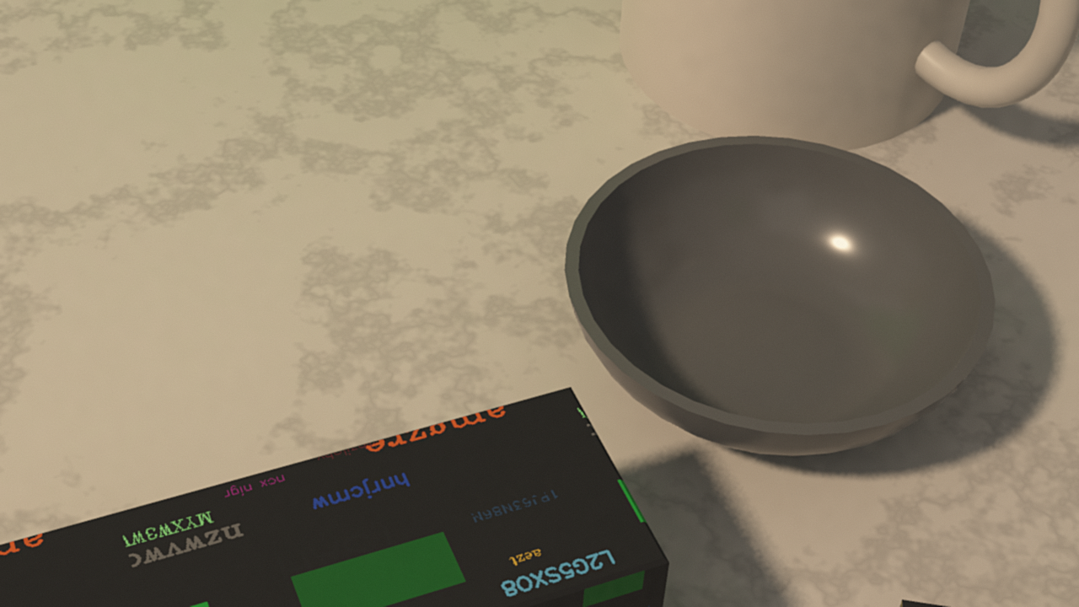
The distance of point (325, 164) from the bowl at (778, 293) is about 119 mm.
The camera sees the bowl at (778, 293) at a depth of 411 mm.
The distance between the lens and point (970, 462) is 382 mm.
The range from the camera to point (786, 215) is 418 mm.
The image puts point (555, 220) at a depth of 432 mm.
Relative to the camera, point (841, 593) sits at a depth of 356 mm.
The camera is separated from point (325, 164) by 444 mm.
